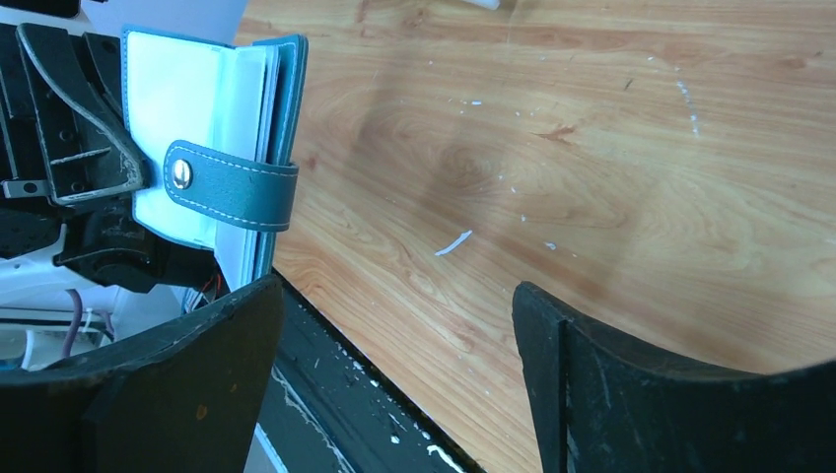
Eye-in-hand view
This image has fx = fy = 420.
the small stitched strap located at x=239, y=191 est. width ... 2.9 centimeters.
